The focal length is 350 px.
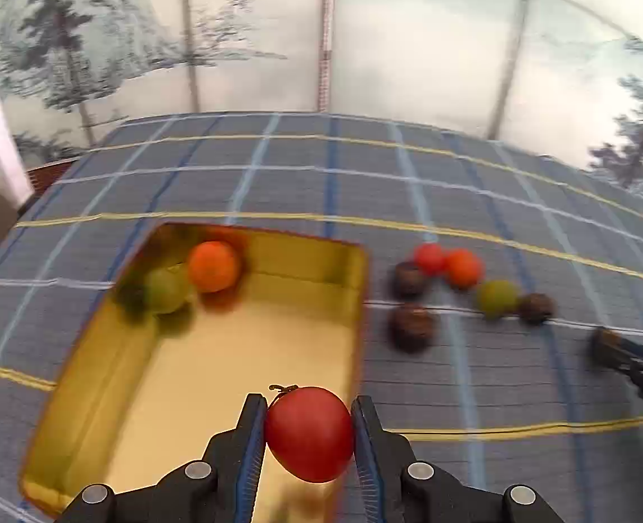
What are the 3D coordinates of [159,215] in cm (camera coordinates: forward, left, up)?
(36.0, 18.1, 5.7)

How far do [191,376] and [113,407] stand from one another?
0.064 meters

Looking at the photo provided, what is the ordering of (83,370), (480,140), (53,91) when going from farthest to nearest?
1. (53,91)
2. (480,140)
3. (83,370)

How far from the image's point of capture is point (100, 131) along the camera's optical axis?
111.9cm

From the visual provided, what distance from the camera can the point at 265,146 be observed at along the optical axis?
1.602 ft

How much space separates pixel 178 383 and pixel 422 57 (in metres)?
0.918

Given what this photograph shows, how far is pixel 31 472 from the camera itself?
0.119 metres

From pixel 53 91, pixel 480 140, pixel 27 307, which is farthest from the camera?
pixel 53 91

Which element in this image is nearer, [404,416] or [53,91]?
[404,416]

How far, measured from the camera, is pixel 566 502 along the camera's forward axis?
0.507 feet

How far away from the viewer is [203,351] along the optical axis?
0.237 metres

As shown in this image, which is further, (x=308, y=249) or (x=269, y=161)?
(x=269, y=161)

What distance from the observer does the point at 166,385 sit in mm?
214

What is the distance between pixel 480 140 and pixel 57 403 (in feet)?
2.379

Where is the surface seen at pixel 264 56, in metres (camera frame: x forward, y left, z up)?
(0.869, 0.156, 0.602)

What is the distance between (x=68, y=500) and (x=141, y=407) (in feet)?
0.293

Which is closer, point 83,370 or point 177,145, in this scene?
point 83,370

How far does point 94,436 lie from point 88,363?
52 millimetres

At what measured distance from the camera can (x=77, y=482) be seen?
151 mm

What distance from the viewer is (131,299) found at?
0.786 feet

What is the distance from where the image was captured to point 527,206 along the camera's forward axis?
0.430 metres

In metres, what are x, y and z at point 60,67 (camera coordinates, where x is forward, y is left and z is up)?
(0.894, 0.973, 0.805)

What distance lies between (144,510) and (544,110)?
3.666ft
